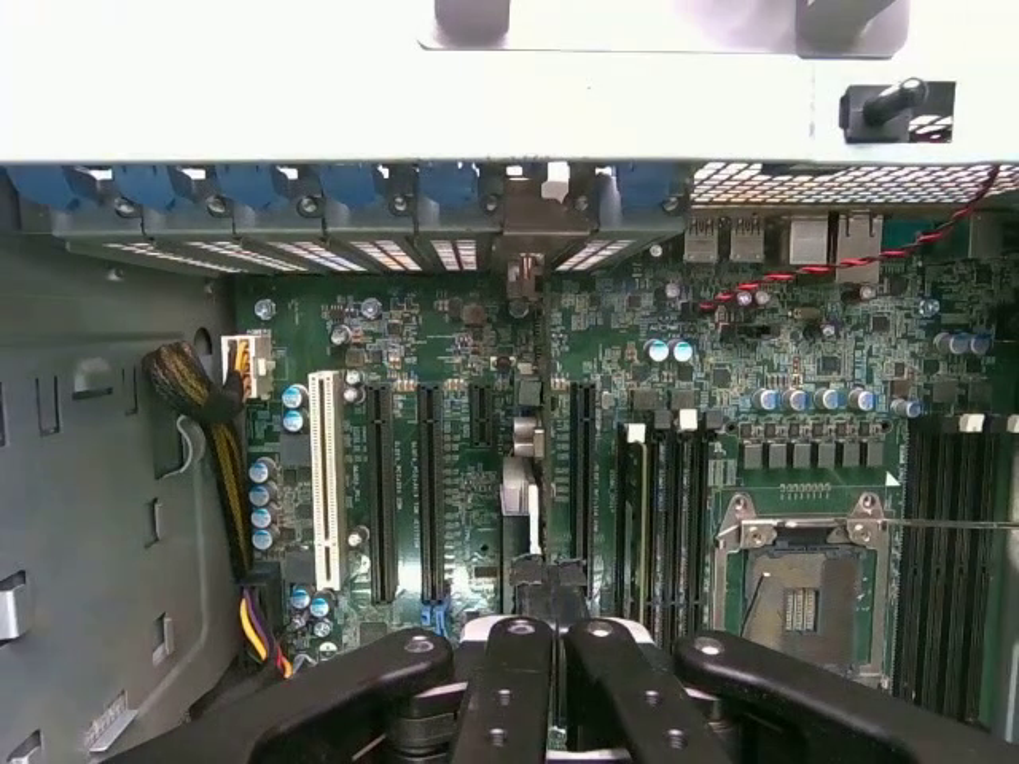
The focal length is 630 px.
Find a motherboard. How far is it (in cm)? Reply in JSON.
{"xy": [734, 457], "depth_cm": 26.0}
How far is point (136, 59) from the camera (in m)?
0.096
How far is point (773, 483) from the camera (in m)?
0.262
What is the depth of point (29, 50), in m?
0.095
